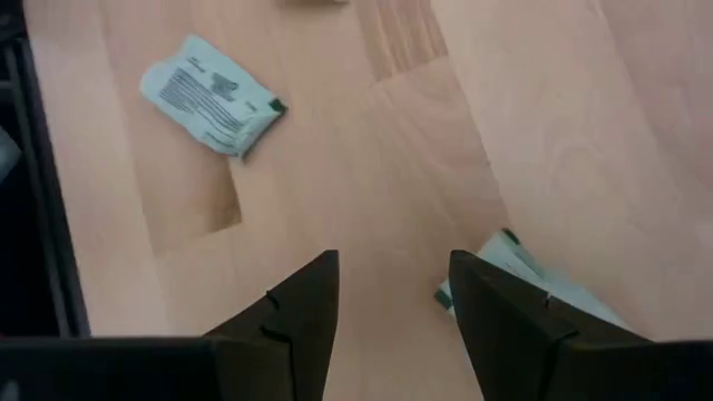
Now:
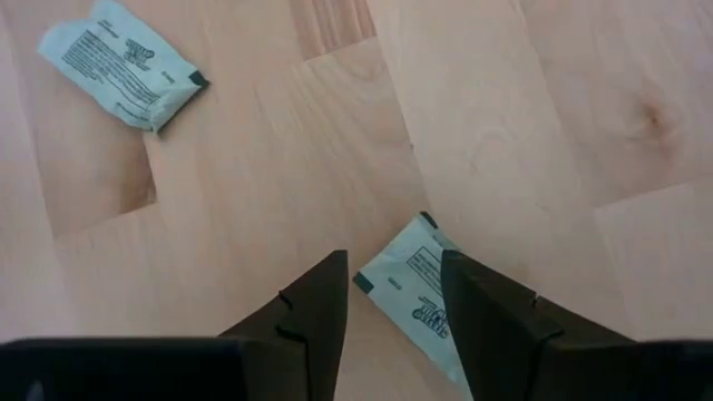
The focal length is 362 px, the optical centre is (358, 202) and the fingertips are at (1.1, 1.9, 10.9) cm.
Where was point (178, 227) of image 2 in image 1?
[262, 243]
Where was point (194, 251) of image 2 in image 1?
[277, 266]
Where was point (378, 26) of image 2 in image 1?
[449, 44]
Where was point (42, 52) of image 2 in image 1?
[142, 91]
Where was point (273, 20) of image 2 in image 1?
[345, 45]
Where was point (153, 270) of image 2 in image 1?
[240, 283]
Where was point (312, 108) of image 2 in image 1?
[386, 129]
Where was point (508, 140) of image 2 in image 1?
[593, 154]
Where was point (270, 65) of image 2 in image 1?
[343, 88]
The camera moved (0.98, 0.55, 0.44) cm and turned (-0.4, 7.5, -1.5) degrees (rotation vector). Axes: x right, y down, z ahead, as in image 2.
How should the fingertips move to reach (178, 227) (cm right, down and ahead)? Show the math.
Match in image 1: (262, 243)
Lens distortion: small
With the camera's turn undone = (262, 243) rotated by (0.4, -7.5, 1.5) degrees = (208, 239)
Parallax in x = 208 - 178 = 30 px
Pixels from centre = 208 - 358 = -150 px
Depth = (focal length * move right - pixels from centre * move ahead) / parallax = (362 * 0.98 - (-150) * 0.44) / 30 = (354.76 - (-66)) / 30 = 420.76 / 30 = 14.0 cm
Right of the camera = (x - centre x) * depth / focal length = (178 - 358) * 14.0 / 362 = -7.0 cm
Down from the camera = (y - centre y) * depth / focal length = (227 - 202) * 14.0 / 362 = 1.0 cm
From the fingertips = (right, down, depth) - fingertips = (-7.0, 1.0, 14.0) - (1.1, 1.9, 10.9) = (-8.1, -0.9, 3.1) cm
If I closed now, would that point be between the fingertips? no
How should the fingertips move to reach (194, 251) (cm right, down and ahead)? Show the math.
Match in image 1: (277, 266)
Lens distortion: small
With the camera's turn undone = (277, 266) rotated by (0.4, -7.5, 1.5) degrees = (224, 263)
Parallax in x = 224 - 194 = 30 px
Pixels from centre = 224 - 358 = -134 px
Depth = (focal length * move right - pixels from centre * move ahead) / parallax = (362 * 0.98 - (-134) * 0.44) / 30 = (354.76 - (-58.96)) / 30 = 413.72 / 30 = 13.8 cm
Right of the camera = (x - centre x) * depth / focal length = (194 - 358) * 13.8 / 362 = -6.3 cm
Down from the camera = (y - centre y) * depth / focal length = (251 - 202) * 13.8 / 362 = 1.9 cm
From the fingertips = (right, down, depth) - fingertips = (-6.3, 1.9, 13.8) - (1.1, 1.9, 10.9) = (-7.4, 0.0, 2.9) cm
If I closed now, would that point be between the fingertips? no
